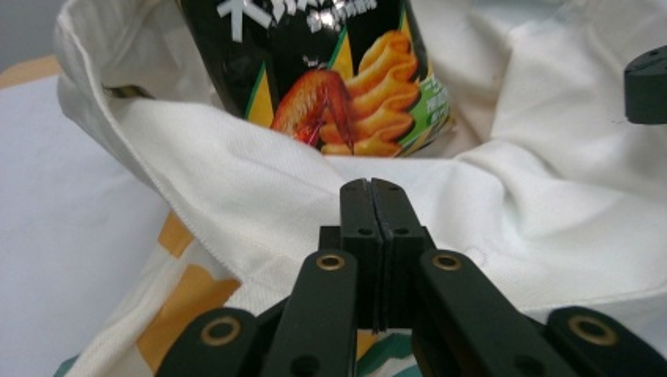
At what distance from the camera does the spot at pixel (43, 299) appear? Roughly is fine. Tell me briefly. I'd estimate 19 centimeters.
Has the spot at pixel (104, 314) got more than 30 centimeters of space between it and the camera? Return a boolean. False
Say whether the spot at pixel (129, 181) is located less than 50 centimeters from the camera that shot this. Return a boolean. True
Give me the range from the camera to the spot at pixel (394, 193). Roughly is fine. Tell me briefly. Roughly 10 centimeters.
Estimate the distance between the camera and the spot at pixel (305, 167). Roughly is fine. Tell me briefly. I'd estimate 13 centimeters.
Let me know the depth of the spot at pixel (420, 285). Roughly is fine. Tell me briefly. That's 7 centimeters.
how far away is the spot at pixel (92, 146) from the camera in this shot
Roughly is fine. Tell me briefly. Maybe 27 centimeters.
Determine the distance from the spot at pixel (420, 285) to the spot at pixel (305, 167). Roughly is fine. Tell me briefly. Best guess: 8 centimeters.
